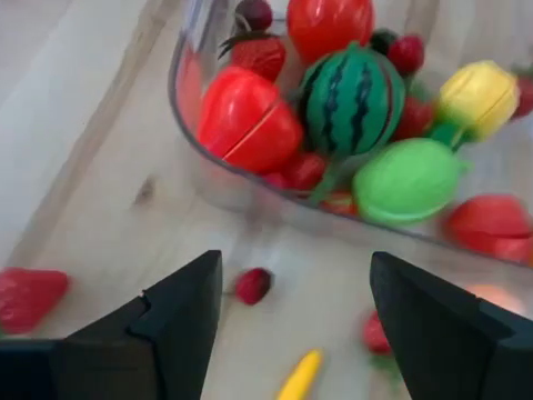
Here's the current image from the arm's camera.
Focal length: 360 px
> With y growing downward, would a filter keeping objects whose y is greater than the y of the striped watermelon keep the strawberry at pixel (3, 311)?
Yes.
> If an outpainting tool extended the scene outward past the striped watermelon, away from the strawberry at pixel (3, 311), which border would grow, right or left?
Right.
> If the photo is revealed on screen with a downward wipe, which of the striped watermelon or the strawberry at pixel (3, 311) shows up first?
The striped watermelon.
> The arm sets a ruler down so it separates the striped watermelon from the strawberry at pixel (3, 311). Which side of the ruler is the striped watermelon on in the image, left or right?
Right.
